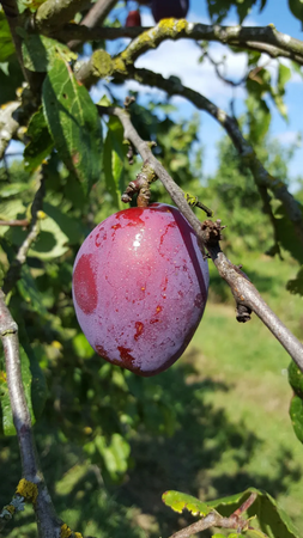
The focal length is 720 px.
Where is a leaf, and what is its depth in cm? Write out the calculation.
Pixel: (73, 123)
Edges: (54, 61), (89, 191)
Apparent size = sqrt((89 - 54)**2 + (191 - 61)**2) = 135 px
Real size ~ 4.7 cm
Depth = focal length * real size / apparent size = 720 * 4.7 / 135 = 25.1 cm
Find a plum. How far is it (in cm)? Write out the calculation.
Pixel: (140, 287)
Edges: (134, 372), (149, 206)
Apparent size = sqrt((149 - 134)**2 + (372 - 206)**2) = 167 px
Real size ~ 4.8 cm
Depth = focal length * real size / apparent size = 720 * 4.8 / 167 = 20.7 cm
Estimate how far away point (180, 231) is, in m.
0.206
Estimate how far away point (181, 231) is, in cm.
20.6
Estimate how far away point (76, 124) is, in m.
0.249
